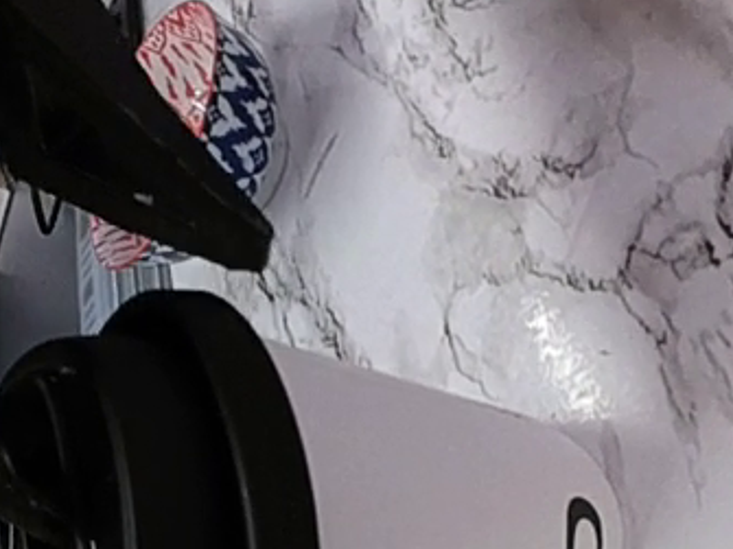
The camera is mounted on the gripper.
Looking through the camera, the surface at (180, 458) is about 9 cm away.
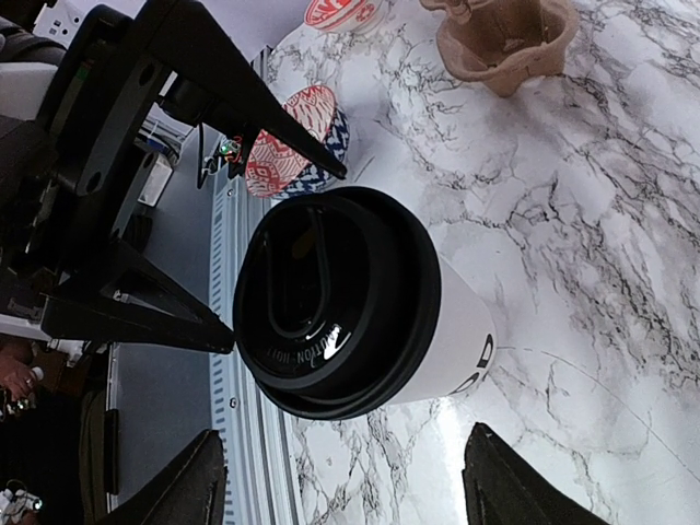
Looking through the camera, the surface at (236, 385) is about 35 cm away.
